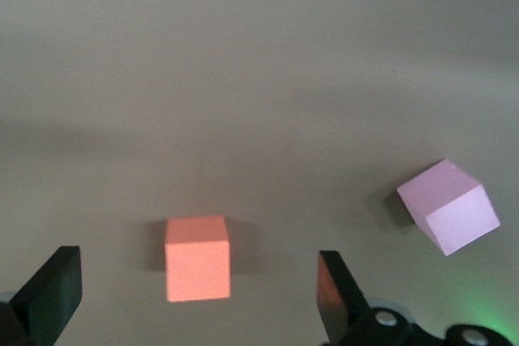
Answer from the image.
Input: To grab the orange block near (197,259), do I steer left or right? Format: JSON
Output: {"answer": "left"}
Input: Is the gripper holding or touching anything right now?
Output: No, its fingers are open and not touching anything but empty space.
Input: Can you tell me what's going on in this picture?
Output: Two plain coloured blocks, one orange and one pinkish-purple, sit apart on a grey surface, with a dark gripper's fingers reaching in from the bottom edge.
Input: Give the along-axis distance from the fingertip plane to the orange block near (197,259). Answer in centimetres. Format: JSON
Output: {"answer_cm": 21.2}
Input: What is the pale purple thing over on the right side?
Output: A cube-shaped block
